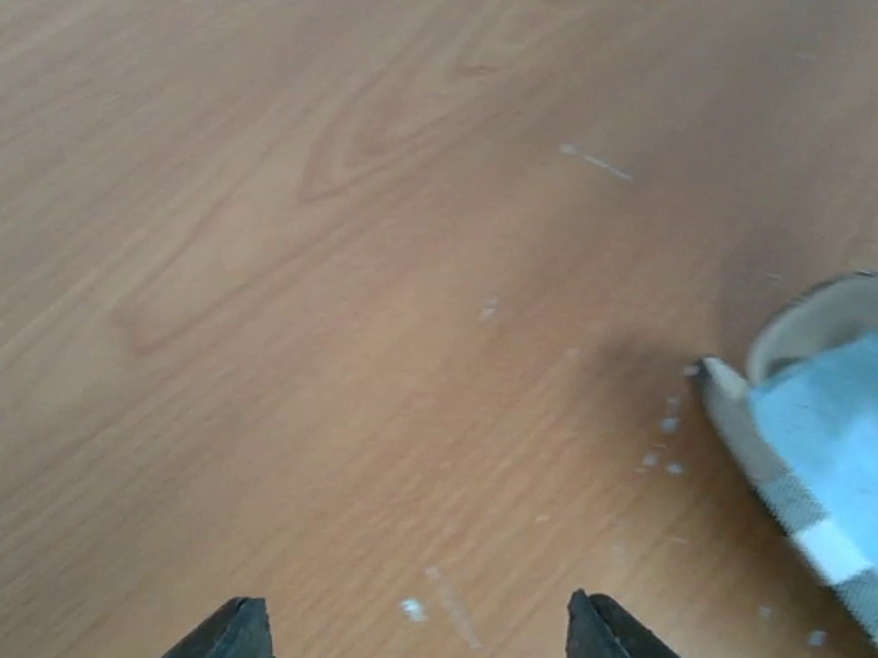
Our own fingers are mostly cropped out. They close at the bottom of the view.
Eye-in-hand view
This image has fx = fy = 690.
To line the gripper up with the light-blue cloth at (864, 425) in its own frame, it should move 15.8 centimeters to the right and 4.1 centimeters down.
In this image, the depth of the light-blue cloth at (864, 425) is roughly 24.1 centimeters.
